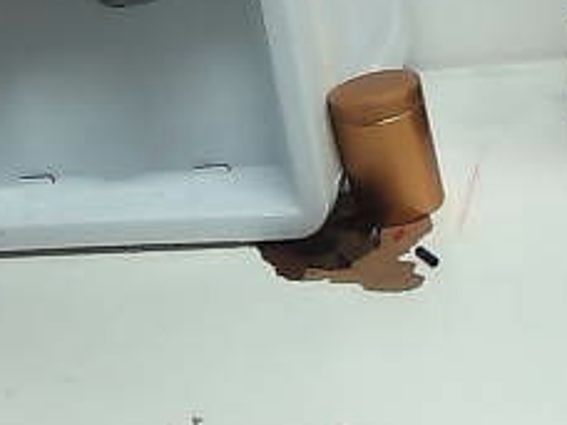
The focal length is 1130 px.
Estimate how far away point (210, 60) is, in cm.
56.0
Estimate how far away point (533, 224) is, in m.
0.542
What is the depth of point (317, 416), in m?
0.429
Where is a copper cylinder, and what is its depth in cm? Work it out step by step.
Pixel: (381, 147)
Endpoints: (368, 72), (402, 225)
Apparent size = √((402 − 368)² + (225 − 72)²) = 157 px
True size ≈ 7.8 cm
Distance from the camera = focal length × true size ÷ apparent size = 1130 × 7.8 ÷ 157 = 56.1 cm
